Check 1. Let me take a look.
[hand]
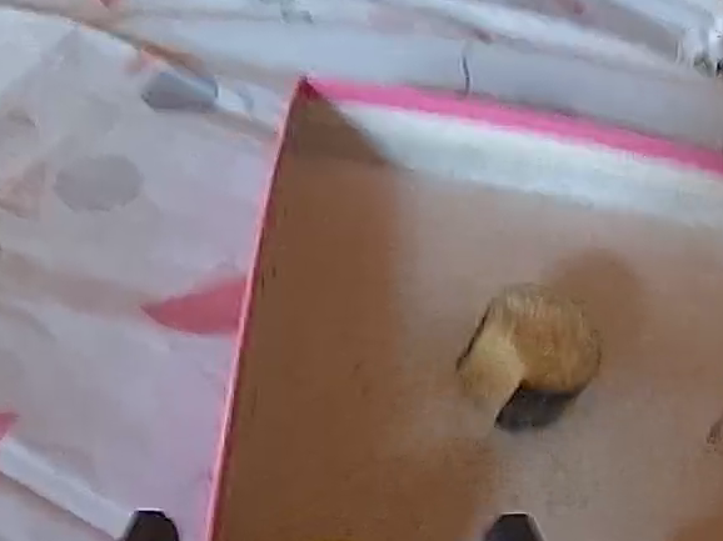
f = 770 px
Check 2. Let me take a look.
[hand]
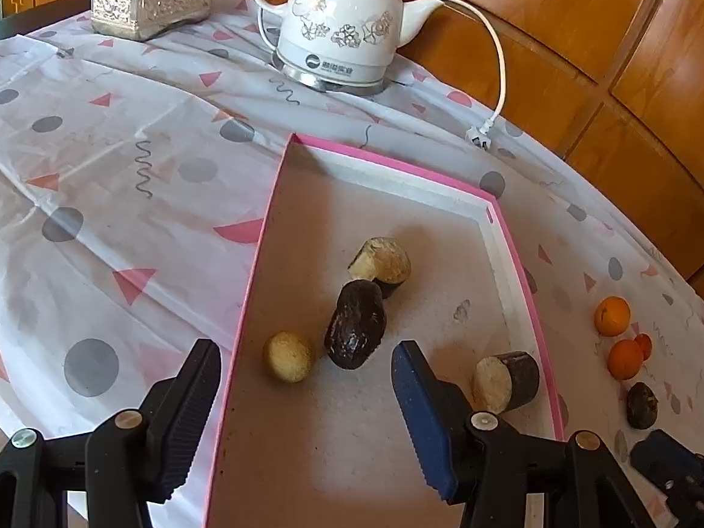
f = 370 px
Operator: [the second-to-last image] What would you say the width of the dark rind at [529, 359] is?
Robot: Around 3.7 centimeters, I'd say.
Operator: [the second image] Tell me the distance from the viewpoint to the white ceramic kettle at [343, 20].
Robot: Approximately 35.6 centimeters.
